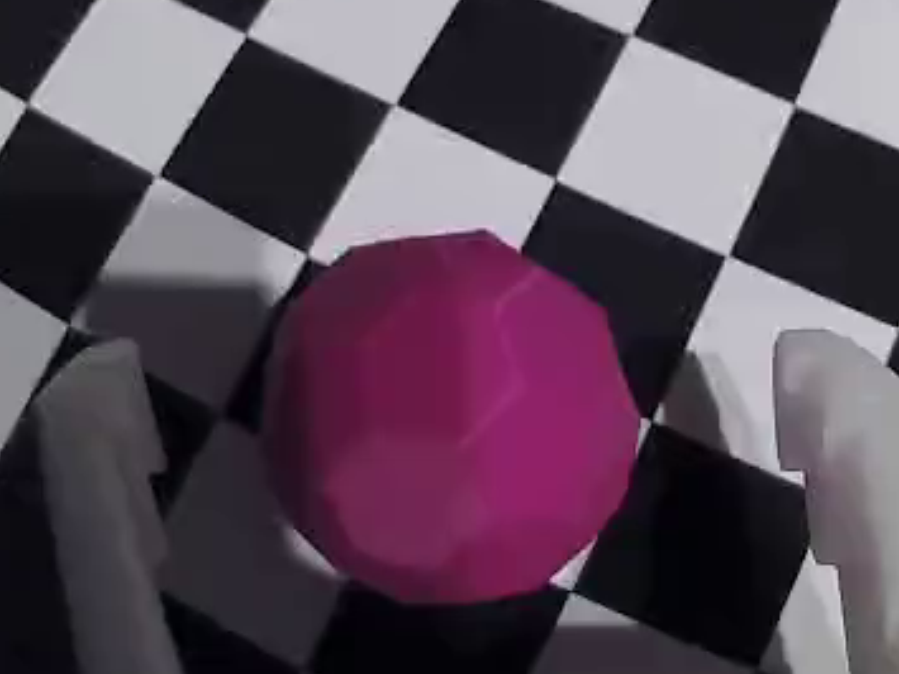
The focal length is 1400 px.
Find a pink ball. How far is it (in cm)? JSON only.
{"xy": [446, 409], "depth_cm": 10.7}
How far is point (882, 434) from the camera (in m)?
0.101
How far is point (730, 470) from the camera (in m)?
0.139
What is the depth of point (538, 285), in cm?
11.7
